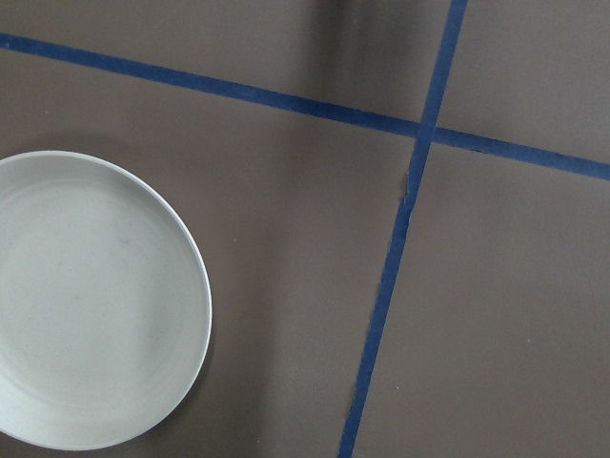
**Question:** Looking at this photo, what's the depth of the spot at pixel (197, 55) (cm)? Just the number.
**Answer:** 29.7

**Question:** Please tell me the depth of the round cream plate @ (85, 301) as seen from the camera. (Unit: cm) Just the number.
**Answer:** 32.0

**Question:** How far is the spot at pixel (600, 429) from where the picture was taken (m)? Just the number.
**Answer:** 0.315

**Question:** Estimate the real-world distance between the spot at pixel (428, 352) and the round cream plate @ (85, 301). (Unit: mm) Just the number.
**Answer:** 251

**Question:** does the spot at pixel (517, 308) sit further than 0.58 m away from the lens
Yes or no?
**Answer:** no

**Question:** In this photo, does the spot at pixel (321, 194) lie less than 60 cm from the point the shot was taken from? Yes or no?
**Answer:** yes

